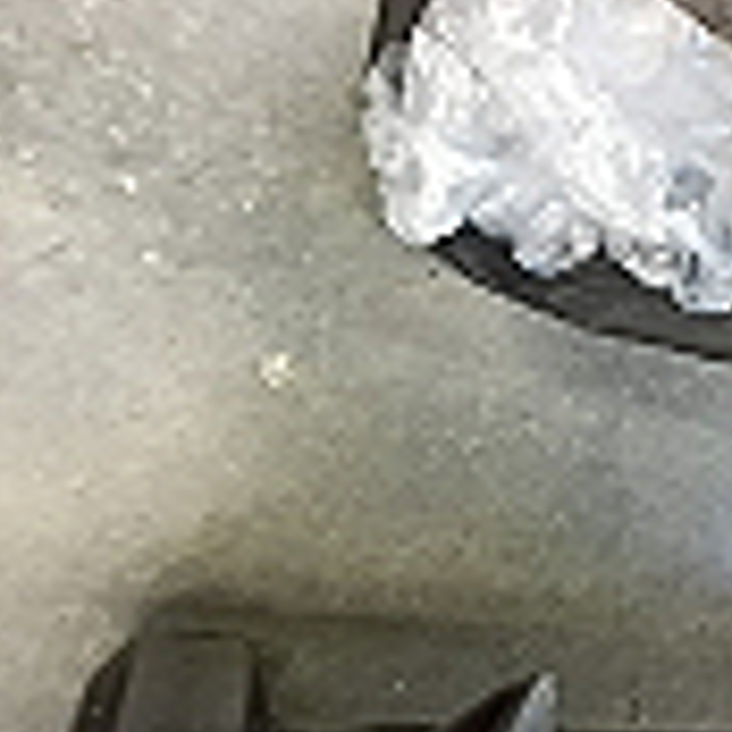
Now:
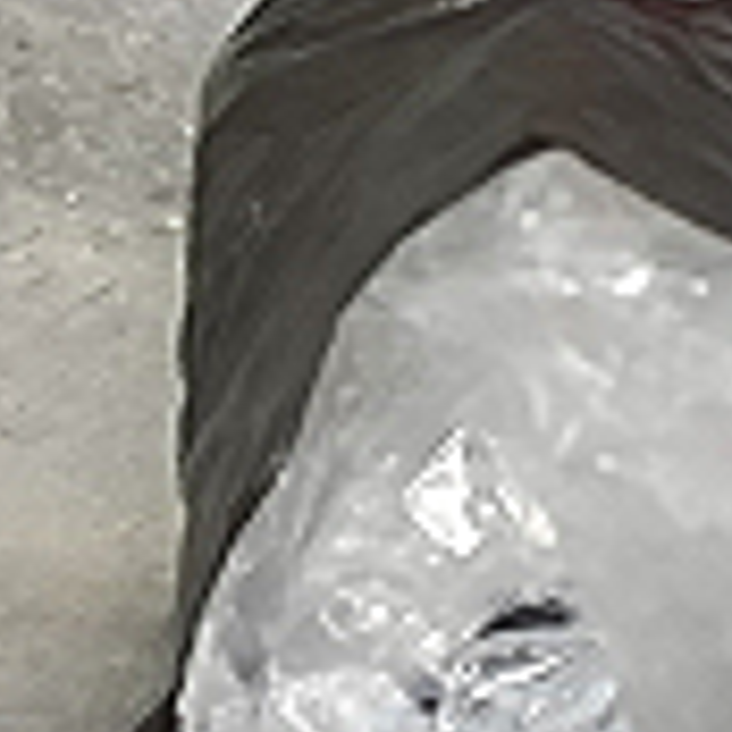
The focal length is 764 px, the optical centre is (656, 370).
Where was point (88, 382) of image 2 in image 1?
[49, 332]
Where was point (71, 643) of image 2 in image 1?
[29, 586]
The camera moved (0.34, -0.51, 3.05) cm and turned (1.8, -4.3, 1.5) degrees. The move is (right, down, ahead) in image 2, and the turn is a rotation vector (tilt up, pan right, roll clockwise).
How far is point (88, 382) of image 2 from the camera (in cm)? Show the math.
Match in image 1: (49, 332)
Lens distortion: small
Corrected for the turn = (49, 332) rotated by (-1.8, 4.3, -1.5) degrees = (137, 372)
Parallax in x = 137 − 88 = 49 px
Pixels from centre = 137 − 656 = -519 px
Depth = (focal length × move right − pixels from centre × move ahead) / parallax = (764 × 0.34 − (-519) × 3.05) / 49 = (259.76 − (-1582.95)) / 49 = 1842.71 / 49 = 37.6 cm
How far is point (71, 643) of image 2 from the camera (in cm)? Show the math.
Match in image 1: (29, 586)
Lens distortion: small
Corrected for the turn = (29, 586) rotated by (-1.8, 4.3, -1.5) degrees = (120, 614)
Parallax in x = 120 − 71 = 49 px
Pixels from centre = 120 − 656 = -536 px
Depth = (focal length × move right − pixels from centre × move ahead) / parallax = (764 × 0.34 − (-536) × 3.05) / 49 = (259.76 − (-1634.8)) / 49 = 1894.56 / 49 = 38.7 cm
